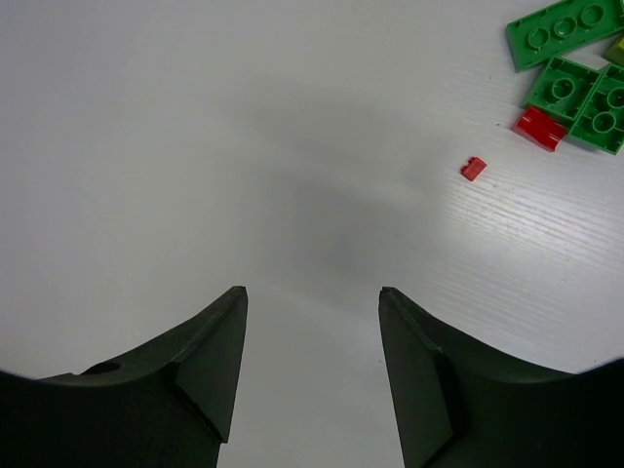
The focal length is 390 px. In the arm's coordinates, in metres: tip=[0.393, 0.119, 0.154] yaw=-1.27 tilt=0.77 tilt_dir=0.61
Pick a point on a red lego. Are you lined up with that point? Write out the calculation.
Red lego: pixel (533, 126)
Going straight down, the gripper lands at: (372, 239)
Offset right in the image ~ 0.111 m
Offset up in the image ~ 0.083 m
Image right, in the arm's axes = (cos(yaw), sin(yaw)) = (cos(-1.27), sin(-1.27)) = (0.296, -0.955)
Image up, in the arm's axes = (-sin(yaw), cos(yaw)) = (0.955, 0.296)
Move = offset right * image right + offset up * image up = 0.111 * (0.296, -0.955) + 0.083 * (0.955, 0.296) = (0.112, -0.081) m
Target = tip + move = (0.393, 0.119) + (0.112, -0.081) = (0.505, 0.038) m
Length of the move = sqrt(0.112**2 + (-0.081)**2) = 0.138 m
Lined up (within 0.02 m)? 0.138 >= 0.02, so no
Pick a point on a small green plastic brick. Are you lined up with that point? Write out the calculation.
Small green plastic brick: pixel (568, 24)
Going straight down, the gripper lands at: (372, 239)
Offset right in the image ~ 0.127 m
Offset up in the image ~ 0.147 m
Image right, in the arm's axes = (cos(yaw), sin(yaw)) = (cos(-1.27), sin(-1.27)) = (0.296, -0.955)
Image up, in the arm's axes = (-sin(yaw), cos(yaw)) = (0.955, 0.296)
Move = offset right * image right + offset up * image up = 0.127 * (0.296, -0.955) + 0.147 * (0.955, 0.296) = (0.178, -0.078) m
Target = tip + move = (0.393, 0.119) + (0.178, -0.078) = (0.571, 0.041) m
Length of the move = sqrt(0.178**2 + (-0.078)**2) = 0.194 m
Lined up (within 0.02 m)? 0.194 >= 0.02, so no
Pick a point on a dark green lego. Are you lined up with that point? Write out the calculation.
Dark green lego: pixel (562, 90)
Going straight down, the gripper lands at: (372, 239)
Offset right in the image ~ 0.125 m
Offset up in the image ~ 0.105 m
Image right, in the arm's axes = (cos(yaw), sin(yaw)) = (cos(-1.27), sin(-1.27)) = (0.296, -0.955)
Image up, in the arm's axes = (-sin(yaw), cos(yaw)) = (0.955, 0.296)
Move = offset right * image right + offset up * image up = 0.125 * (0.296, -0.955) + 0.105 * (0.955, 0.296) = (0.137, -0.088) m
Target = tip + move = (0.393, 0.119) + (0.137, -0.088) = (0.530, 0.031) m
Length of the move = sqrt(0.137**2 + (-0.088)**2) = 0.163 m
Lined up (within 0.02 m)? 0.163 >= 0.02, so no
